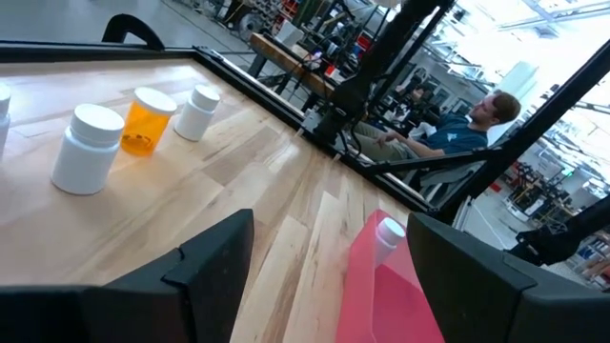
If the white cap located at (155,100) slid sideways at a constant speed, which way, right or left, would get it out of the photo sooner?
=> Left.
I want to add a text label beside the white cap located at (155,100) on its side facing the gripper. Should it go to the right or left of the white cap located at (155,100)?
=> Right.
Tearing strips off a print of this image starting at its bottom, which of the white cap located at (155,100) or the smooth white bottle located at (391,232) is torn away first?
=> The smooth white bottle.
